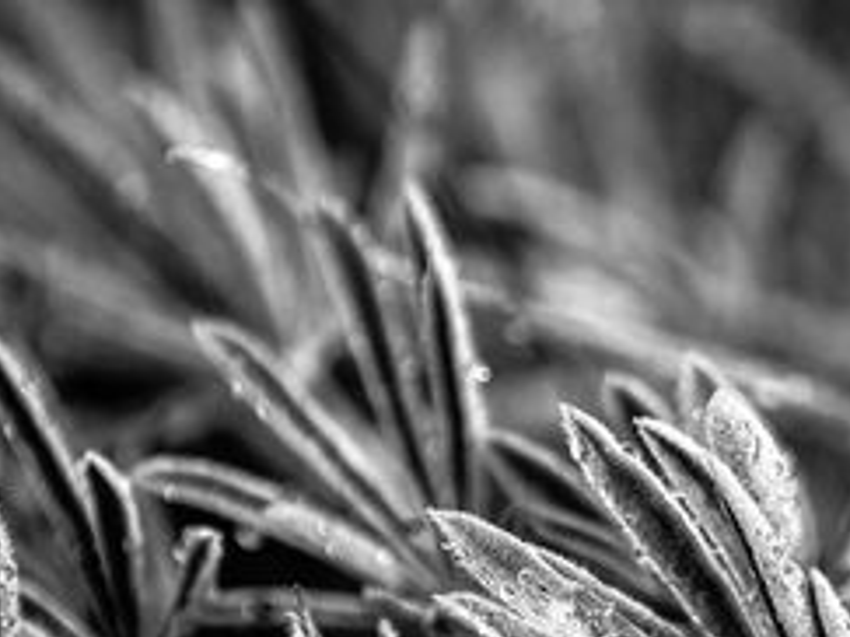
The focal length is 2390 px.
estimated 3D distance, point (715,463) to the narrow pointed leaf seen at (449,351) (centimetres) = 4.0
depth to the narrow pointed leaf seen at (449,351) (centimetres) = 22.9
point (715,463) z-depth (centimetres) = 19.8
point (145,250) observed depth (centimetres) = 30.9
